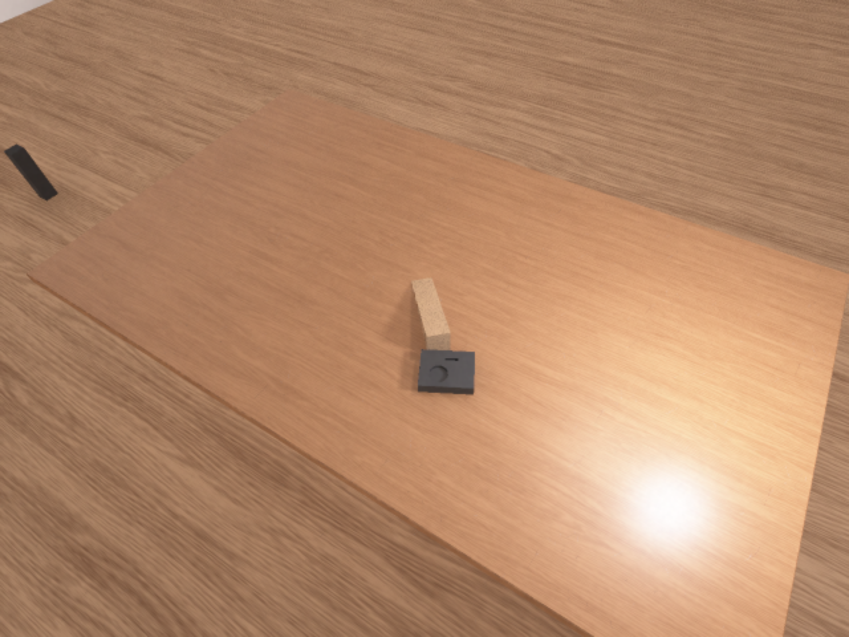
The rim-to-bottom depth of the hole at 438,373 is 0.7 centimeters.
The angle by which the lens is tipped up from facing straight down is 37 degrees.
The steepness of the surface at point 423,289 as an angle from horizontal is 17 degrees.
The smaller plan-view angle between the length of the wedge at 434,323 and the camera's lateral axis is 80 degrees.
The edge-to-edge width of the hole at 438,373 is 3.5 centimeters.
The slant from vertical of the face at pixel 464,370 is 90 degrees.
